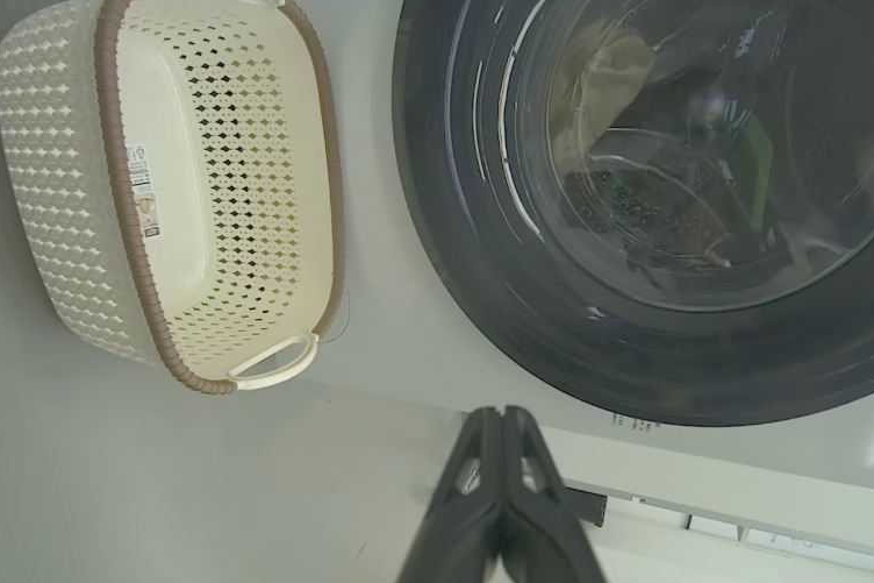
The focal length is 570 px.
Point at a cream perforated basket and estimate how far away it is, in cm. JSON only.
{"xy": [159, 78], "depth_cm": 48.7}
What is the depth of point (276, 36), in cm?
45.7
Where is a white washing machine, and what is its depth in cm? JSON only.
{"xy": [795, 189], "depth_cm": 44.3}
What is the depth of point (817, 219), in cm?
43.7
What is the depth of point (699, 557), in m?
3.64
